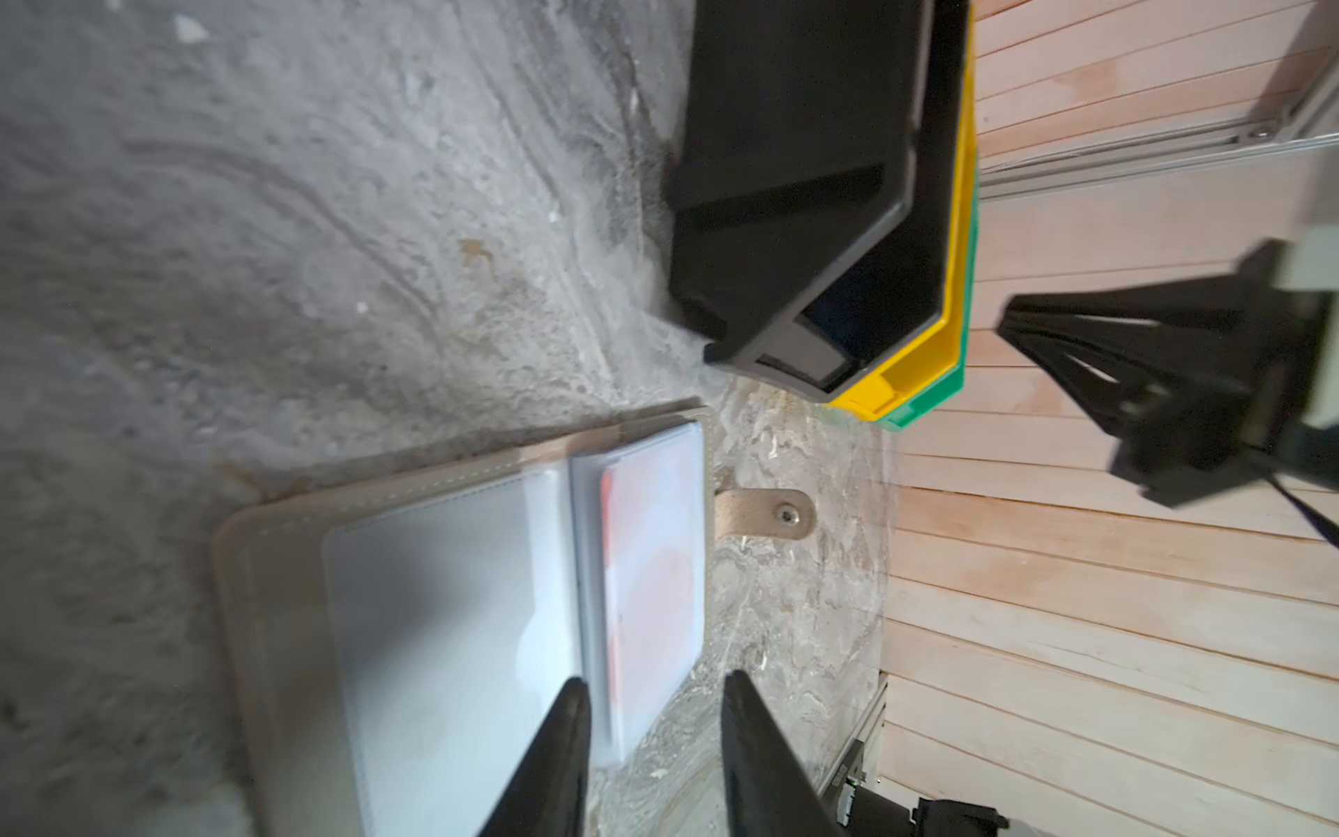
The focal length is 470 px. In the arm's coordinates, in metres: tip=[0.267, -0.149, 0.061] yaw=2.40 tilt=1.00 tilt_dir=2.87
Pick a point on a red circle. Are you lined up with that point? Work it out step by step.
Red circle: at (653, 572)
Going straight down, the gripper lands at: (509, 639)
Error right in the picture ≈ 0.053 m
Error up in the picture ≈ 0.003 m
Picture right, in the arm's axes = (cos(yaw), sin(yaw)) = (cos(2.40), sin(2.40)) = (-0.737, 0.675)
Picture up, in the arm's axes = (-sin(yaw), cos(yaw)) = (-0.675, -0.737)
Move = error right × picture right + error up × picture up = 0.053 × (-0.737, 0.675) + 0.003 × (-0.675, -0.737) = (-0.041, 0.034) m
New position = tip + move = (0.267, -0.149) + (-0.041, 0.034) = (0.226, -0.115) m
Distance to move = √((-0.041)² + 0.034²) = 0.053 m
Lined up (within 0.02 m)? 0.053 ≥ 0.02, so no
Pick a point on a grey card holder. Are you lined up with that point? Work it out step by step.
Grey card holder: at (289, 579)
Going straight down, the gripper lands at: (509, 639)
Error right in the picture ≈ -0.043 m
Error up in the picture ≈ 0.027 m
Picture right, in the arm's axes = (cos(yaw), sin(yaw)) = (cos(2.40), sin(2.40)) = (-0.737, 0.675)
Picture up, in the arm's axes = (-sin(yaw), cos(yaw)) = (-0.675, -0.737)
Move = error right × picture right + error up × picture up = -0.043 × (-0.737, 0.675) + 0.027 × (-0.675, -0.737) = (0.013, -0.049) m
New position = tip + move = (0.267, -0.149) + (0.013, -0.049) = (0.280, -0.198) m
Distance to move = √(0.013² + (-0.049)²) = 0.051 m
Lined up (within 0.02 m)? 0.051 ≥ 0.02, so no
